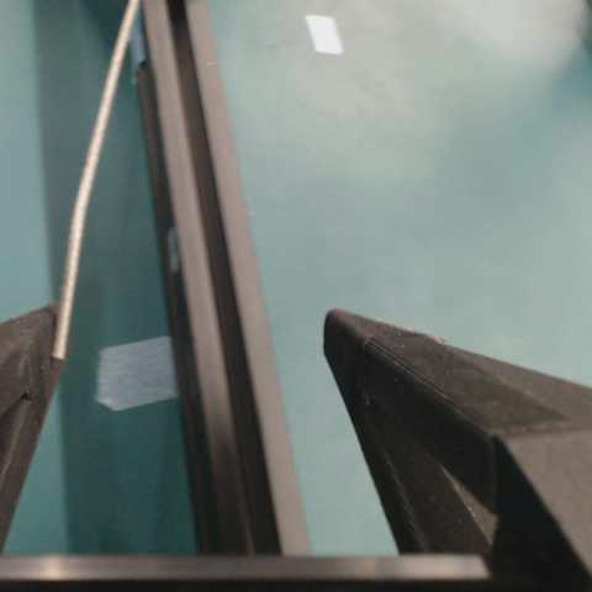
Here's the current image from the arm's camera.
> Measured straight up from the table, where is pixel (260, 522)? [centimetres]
3.1 cm
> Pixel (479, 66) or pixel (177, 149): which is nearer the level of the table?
pixel (479, 66)
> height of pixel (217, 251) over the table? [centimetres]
3.3 cm
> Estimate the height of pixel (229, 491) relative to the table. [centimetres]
3.4 cm
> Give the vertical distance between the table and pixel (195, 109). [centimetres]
3.1 cm
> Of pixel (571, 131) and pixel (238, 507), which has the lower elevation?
pixel (571, 131)
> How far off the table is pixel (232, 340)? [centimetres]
3.1 cm
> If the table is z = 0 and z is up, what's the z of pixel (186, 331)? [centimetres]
3.0 cm
